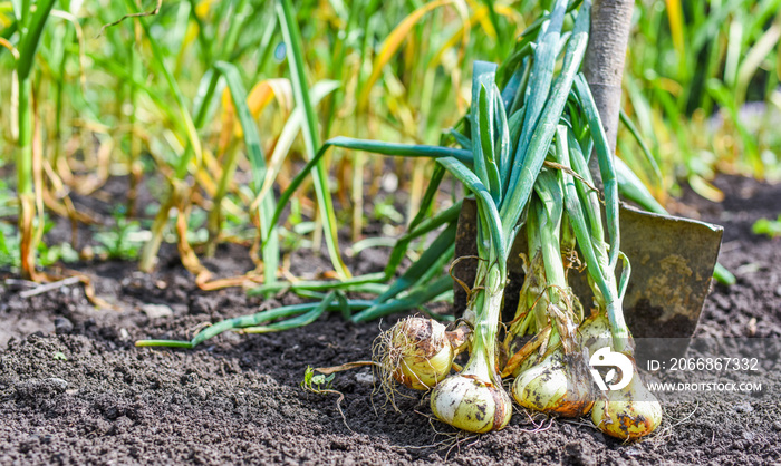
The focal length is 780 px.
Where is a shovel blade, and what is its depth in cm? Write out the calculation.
Position in the image: (652, 263)
Edge pixels: (455, 254), (712, 277)
Apparent size = √((712 − 455)² + (277 − 254)²) = 258 px
Real size ≈ 22.0 cm
Depth = focal length × real size / apparent size = 780 × 22.0 / 258 = 66.5 cm
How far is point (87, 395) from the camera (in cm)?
61.0
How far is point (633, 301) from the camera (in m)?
0.684
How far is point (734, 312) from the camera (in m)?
0.804
